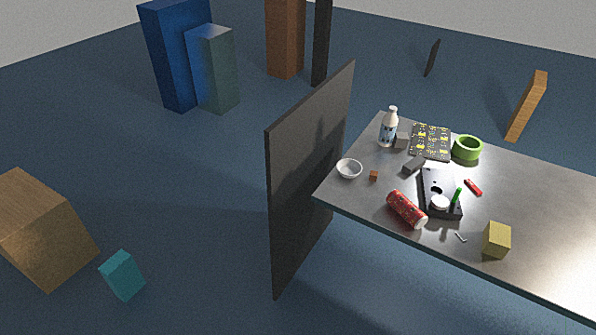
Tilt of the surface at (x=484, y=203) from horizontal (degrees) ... 0°
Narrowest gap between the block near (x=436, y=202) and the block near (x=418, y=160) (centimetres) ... 1.1 centimeters
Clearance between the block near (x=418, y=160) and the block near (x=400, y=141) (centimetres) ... 6.9 centimeters
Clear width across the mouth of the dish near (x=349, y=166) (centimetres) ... 8.3 centimeters
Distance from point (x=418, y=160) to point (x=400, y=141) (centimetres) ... 11.0 centimeters
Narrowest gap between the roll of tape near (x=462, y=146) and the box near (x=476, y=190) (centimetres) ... 11.5 centimeters
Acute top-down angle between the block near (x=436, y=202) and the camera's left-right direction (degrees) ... 79°
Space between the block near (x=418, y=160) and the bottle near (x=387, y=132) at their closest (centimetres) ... 11.4 centimeters
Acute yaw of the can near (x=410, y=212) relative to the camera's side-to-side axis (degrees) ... 60°
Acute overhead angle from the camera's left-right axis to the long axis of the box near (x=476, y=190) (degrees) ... 72°
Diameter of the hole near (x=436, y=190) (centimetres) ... 3.8 centimeters
